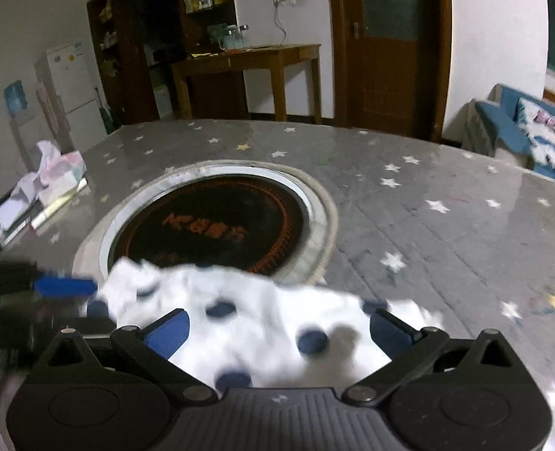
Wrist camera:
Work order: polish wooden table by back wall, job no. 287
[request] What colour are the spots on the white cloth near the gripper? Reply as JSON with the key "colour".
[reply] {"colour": "dark blue"}
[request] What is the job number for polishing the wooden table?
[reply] The job number is 287.
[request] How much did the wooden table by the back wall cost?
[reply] I can't tell the table's price from a photo.
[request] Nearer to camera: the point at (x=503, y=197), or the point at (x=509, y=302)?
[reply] the point at (x=509, y=302)
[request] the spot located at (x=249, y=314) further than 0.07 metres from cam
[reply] yes
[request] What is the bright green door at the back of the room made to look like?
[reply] The door is brown, not green.
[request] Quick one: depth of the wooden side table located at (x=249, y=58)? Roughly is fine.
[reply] 1.33 metres
